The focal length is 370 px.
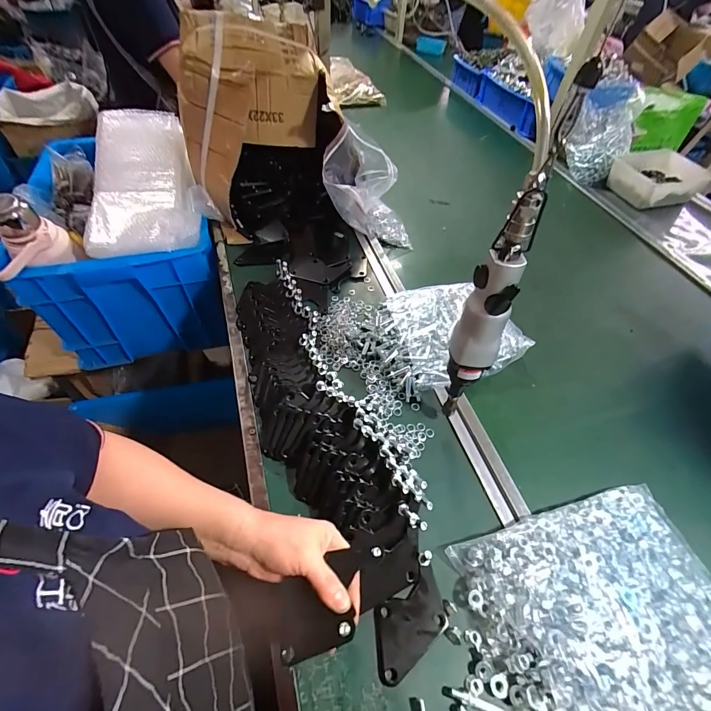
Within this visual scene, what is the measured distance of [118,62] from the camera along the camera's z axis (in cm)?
101.9

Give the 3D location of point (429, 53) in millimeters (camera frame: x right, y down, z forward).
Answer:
(409, -1670, 2030)

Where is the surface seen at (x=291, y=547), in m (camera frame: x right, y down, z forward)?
(-0.057, 0.169, 0.323)

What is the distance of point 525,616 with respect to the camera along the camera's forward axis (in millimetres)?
361

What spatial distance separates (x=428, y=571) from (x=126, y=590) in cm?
30.1

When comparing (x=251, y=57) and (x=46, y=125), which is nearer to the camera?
(x=251, y=57)

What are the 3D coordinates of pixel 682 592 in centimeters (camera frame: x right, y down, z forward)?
(34.3, 25.0, 38.7)

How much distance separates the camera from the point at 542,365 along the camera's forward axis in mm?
584

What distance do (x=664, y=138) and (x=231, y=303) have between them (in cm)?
194.6

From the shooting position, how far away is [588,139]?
104.2 cm

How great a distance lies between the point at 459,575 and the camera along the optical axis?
1.352ft

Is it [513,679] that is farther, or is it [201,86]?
[201,86]

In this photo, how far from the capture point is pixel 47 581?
193mm

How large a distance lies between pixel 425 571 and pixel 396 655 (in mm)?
80

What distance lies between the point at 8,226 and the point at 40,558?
683mm

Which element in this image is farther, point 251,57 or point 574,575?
point 251,57

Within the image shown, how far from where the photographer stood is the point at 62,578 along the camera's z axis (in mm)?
199

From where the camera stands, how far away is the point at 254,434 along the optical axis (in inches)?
19.76

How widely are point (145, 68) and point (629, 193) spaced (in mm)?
1351

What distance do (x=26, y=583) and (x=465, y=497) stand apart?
1.383 feet

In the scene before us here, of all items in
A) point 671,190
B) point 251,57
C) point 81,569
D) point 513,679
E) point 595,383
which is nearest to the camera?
point 81,569

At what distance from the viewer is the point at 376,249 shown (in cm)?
75.6

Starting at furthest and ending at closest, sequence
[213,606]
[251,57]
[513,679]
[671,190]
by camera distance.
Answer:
[671,190], [251,57], [513,679], [213,606]
